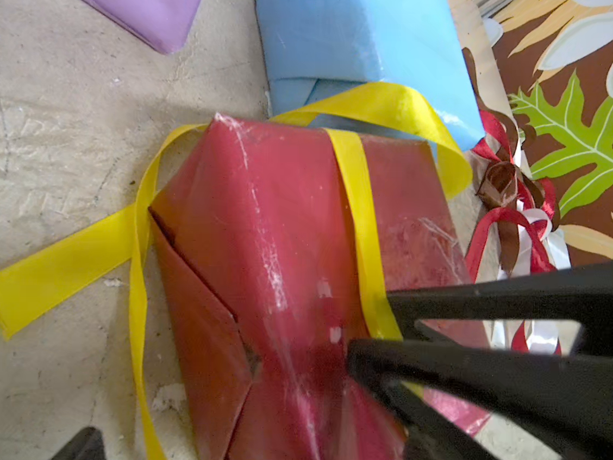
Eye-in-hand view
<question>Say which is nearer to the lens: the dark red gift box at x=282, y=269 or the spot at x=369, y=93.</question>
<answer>dark red gift box at x=282, y=269</answer>
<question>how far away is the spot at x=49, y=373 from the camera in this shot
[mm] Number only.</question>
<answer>121</answer>
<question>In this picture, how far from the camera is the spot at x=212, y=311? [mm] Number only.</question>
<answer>131</answer>
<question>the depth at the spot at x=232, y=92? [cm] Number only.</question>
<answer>22.4</answer>
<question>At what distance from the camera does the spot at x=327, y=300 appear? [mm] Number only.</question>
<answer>129</answer>
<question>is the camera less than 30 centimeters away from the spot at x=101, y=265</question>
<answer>Yes.</answer>
